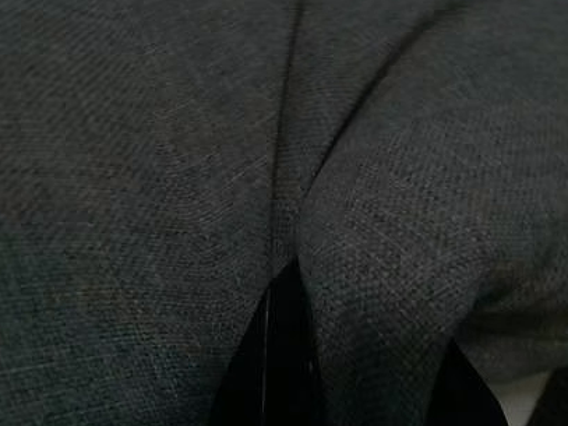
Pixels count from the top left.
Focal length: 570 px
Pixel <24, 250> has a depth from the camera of 0.081 metres.
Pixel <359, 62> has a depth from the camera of 0.113 metres.
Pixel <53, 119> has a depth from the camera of 0.089 metres.
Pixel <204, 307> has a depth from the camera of 0.092 metres.
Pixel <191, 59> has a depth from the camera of 0.106 metres.
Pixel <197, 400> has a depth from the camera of 0.086 metres.
